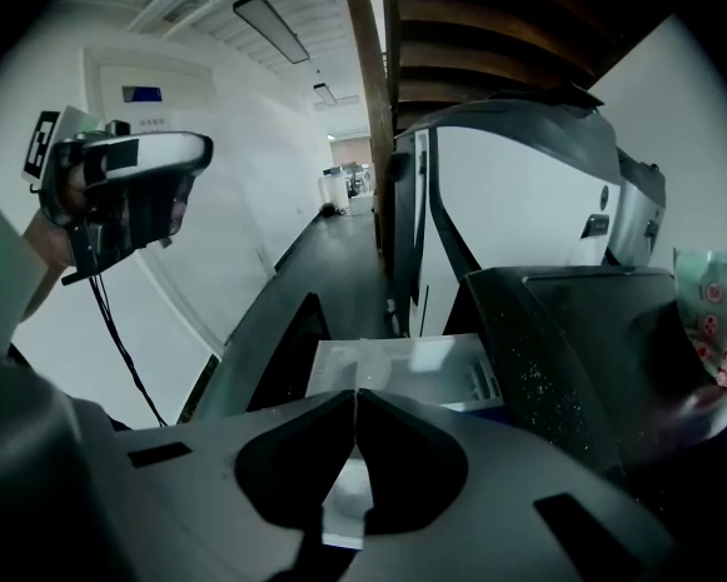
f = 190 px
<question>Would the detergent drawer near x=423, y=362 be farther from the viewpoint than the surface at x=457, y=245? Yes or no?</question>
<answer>No.</answer>
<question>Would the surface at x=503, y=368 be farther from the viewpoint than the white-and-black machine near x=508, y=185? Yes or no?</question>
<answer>No.</answer>
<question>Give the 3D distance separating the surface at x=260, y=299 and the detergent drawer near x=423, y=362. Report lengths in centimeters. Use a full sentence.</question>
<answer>The distance from the surface at x=260, y=299 to the detergent drawer near x=423, y=362 is 184.4 centimeters.</answer>
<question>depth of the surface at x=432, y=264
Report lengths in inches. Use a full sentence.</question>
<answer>In camera coordinates, the surface at x=432, y=264 has a depth of 20.8 inches.</answer>
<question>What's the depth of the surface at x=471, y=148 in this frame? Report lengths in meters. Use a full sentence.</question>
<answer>The range from the camera to the surface at x=471, y=148 is 0.289 meters.</answer>
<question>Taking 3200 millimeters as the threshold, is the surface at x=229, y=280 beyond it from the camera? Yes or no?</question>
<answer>No.</answer>
